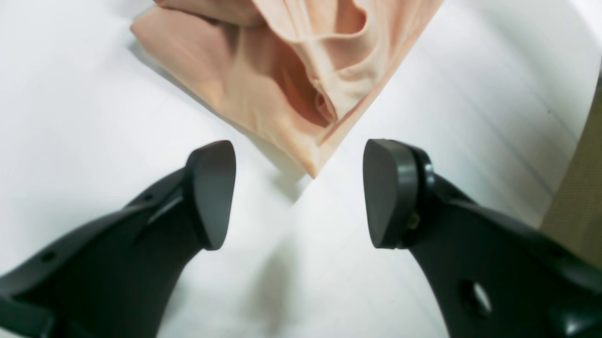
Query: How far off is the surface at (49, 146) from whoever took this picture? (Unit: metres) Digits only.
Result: 0.181
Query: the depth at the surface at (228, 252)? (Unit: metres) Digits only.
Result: 0.177
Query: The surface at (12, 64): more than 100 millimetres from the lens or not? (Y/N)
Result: Y
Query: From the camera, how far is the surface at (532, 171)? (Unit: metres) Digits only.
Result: 0.196
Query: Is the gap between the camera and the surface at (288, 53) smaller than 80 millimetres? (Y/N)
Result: N
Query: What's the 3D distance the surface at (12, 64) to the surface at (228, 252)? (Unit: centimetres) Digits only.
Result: 21.8
